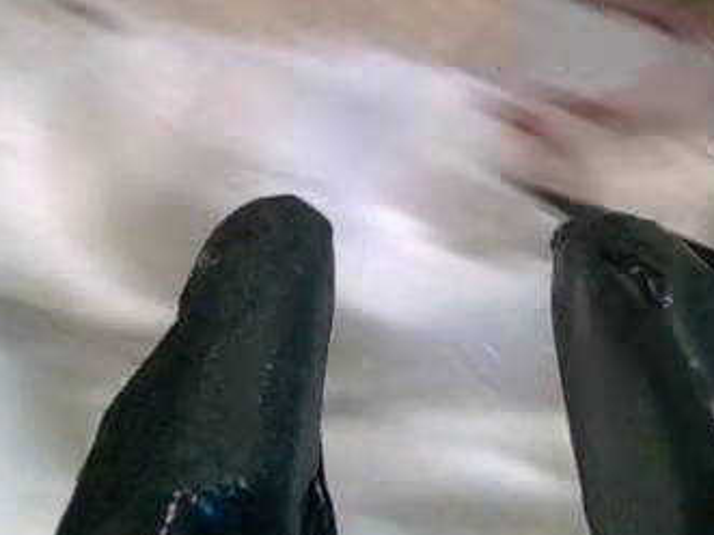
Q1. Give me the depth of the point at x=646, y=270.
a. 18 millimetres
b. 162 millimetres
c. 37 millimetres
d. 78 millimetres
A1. d. 78 millimetres

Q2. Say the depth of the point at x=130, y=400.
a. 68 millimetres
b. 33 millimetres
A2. a. 68 millimetres

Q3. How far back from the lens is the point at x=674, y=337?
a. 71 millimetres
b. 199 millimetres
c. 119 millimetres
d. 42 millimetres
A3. a. 71 millimetres

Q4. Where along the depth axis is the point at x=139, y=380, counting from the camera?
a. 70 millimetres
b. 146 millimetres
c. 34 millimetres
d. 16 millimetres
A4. a. 70 millimetres

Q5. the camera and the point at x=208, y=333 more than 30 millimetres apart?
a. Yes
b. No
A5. a. Yes

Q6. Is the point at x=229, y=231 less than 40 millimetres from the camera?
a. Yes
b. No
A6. b. No

